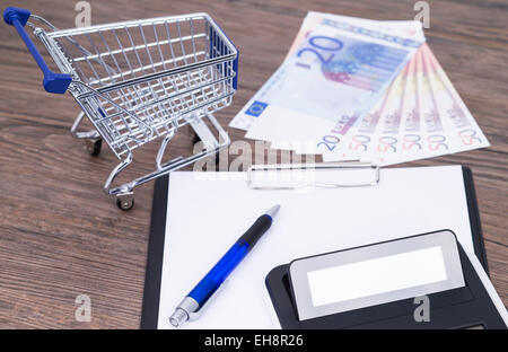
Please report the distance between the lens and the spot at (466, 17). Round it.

Roughly 79 centimeters

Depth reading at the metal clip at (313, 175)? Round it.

Roughly 64 centimeters

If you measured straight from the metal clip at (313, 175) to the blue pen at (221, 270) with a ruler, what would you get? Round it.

Roughly 11 centimeters

